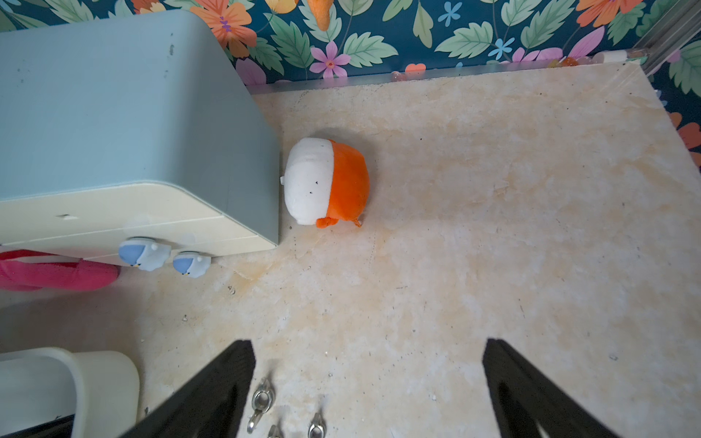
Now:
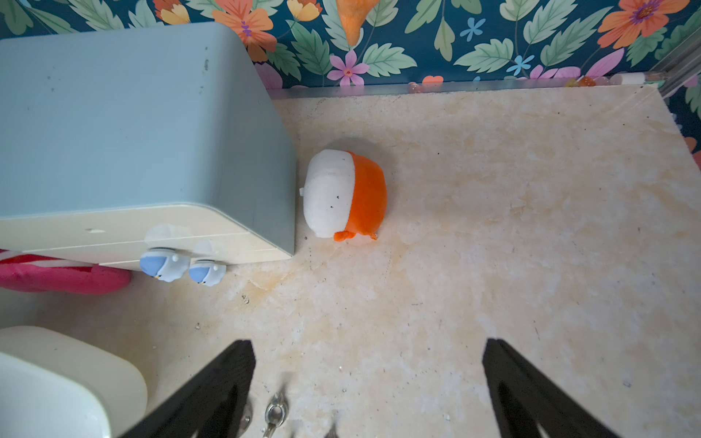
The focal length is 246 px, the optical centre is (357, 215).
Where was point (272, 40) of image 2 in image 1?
[251, 34]
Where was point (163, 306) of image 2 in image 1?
[151, 300]
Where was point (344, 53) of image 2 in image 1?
[324, 44]
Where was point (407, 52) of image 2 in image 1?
[386, 41]
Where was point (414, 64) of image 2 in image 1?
[395, 52]
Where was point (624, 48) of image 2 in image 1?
[605, 26]
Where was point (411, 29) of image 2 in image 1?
[388, 16]
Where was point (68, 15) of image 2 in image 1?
[48, 18]
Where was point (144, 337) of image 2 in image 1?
[133, 331]
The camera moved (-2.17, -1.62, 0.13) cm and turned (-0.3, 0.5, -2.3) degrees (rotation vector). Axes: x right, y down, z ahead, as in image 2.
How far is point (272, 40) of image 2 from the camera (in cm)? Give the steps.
In image 1: (251, 34)
Lens distortion: small, but non-square pixels can throw off triangulation
Depth ≈ 31.8 cm
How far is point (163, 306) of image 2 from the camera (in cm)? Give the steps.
In image 1: (151, 300)
Lens distortion: small
Without the rotation = (151, 300) rotated by (0.3, -0.5, 2.3) degrees = (144, 291)
Shift in x = 144 − 163 = -19 px
Pixels from centre = 144 − 357 = -213 px
Depth = (focal length × move right − pixels from centre × move ahead) / shift = (246 × (-2.17) − (-213) × 0.13) / (-19) = (-533.82 − (-27.69)) / (-19) = -506.13 / (-19) = 26.6 cm
